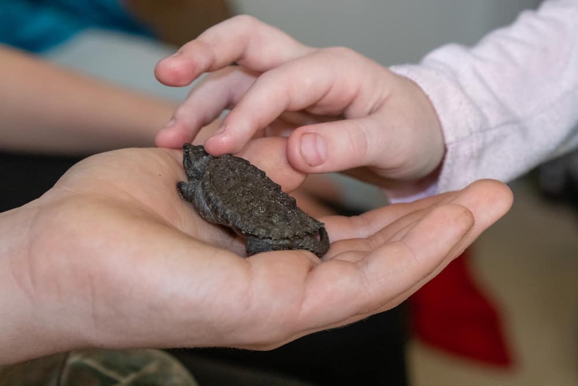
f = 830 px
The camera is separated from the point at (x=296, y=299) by 151 mm.
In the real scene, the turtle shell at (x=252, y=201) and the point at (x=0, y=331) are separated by 62 mm, point to point.
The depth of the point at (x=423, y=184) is 227 mm.
